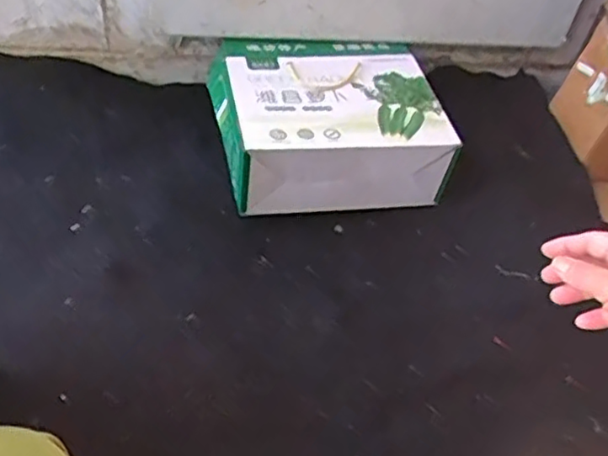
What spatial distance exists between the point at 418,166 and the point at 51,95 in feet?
2.311

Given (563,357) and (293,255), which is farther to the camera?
(293,255)

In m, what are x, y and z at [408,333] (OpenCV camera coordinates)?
(0.161, 0.163, 0.991)

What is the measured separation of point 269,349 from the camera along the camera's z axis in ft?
3.079

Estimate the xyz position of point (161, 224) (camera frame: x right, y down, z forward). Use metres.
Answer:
(-0.231, -0.006, 1.038)

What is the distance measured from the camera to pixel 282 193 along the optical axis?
104.1 centimetres

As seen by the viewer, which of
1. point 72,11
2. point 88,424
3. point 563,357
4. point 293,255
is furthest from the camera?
point 72,11

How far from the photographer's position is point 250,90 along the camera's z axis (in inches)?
42.13

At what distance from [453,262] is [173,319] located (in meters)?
0.458

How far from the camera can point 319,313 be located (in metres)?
0.989

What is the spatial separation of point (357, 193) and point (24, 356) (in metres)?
0.558

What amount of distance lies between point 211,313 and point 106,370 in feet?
0.549

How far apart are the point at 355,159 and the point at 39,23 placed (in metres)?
0.645

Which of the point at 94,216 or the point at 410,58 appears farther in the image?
the point at 410,58

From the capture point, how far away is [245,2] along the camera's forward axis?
1146 mm

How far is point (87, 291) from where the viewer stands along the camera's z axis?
96.1 centimetres

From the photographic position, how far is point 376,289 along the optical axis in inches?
41.48

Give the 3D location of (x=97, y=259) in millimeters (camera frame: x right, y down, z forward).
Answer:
(-323, 49, 1001)

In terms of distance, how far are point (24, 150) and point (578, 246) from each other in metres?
1.034

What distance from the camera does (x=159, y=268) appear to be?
3.256 feet

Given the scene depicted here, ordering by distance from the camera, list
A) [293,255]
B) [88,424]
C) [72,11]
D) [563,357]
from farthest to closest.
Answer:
[72,11] > [293,255] > [563,357] > [88,424]

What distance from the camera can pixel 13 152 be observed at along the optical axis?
120.8 centimetres

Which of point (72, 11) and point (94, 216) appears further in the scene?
point (72, 11)
